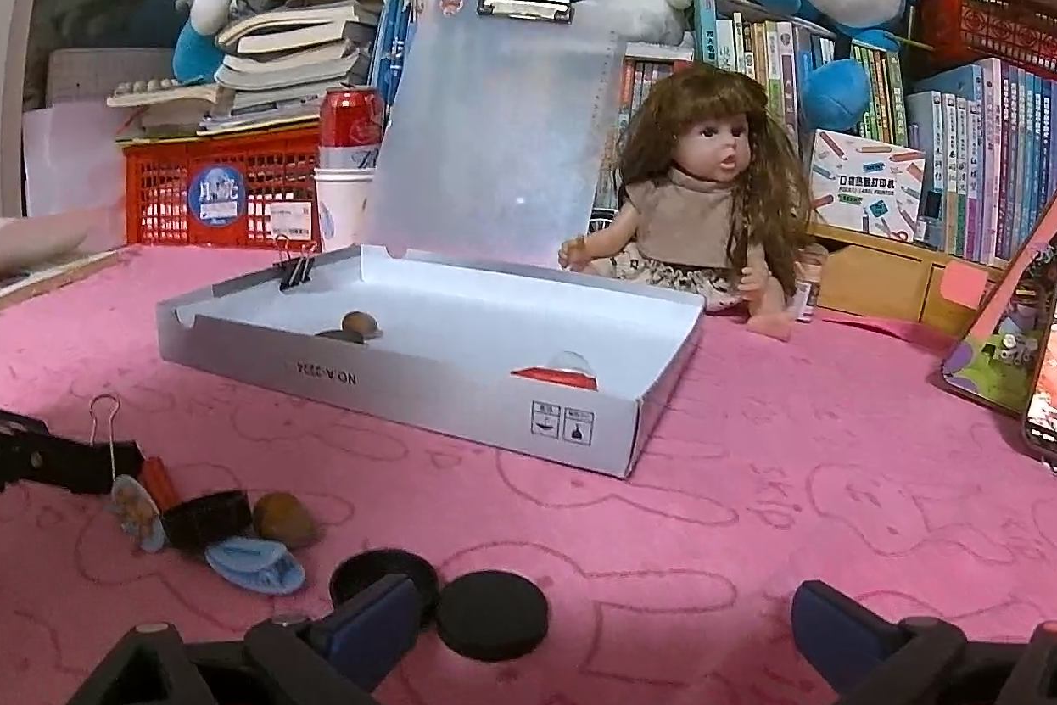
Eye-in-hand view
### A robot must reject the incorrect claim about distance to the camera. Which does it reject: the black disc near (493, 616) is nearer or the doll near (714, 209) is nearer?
the doll is nearer

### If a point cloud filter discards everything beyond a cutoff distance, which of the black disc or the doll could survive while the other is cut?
the black disc

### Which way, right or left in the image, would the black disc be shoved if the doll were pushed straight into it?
left

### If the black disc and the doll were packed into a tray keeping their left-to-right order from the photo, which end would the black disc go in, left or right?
left

